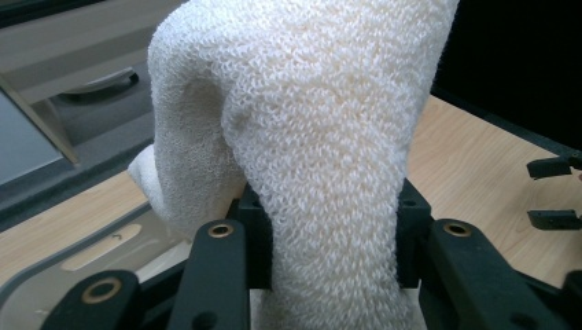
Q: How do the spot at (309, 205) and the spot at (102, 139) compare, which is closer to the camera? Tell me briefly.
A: The spot at (309, 205) is nearer.
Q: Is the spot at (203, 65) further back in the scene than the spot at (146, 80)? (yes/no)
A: no
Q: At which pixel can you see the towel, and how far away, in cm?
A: (309, 116), 6.7 cm
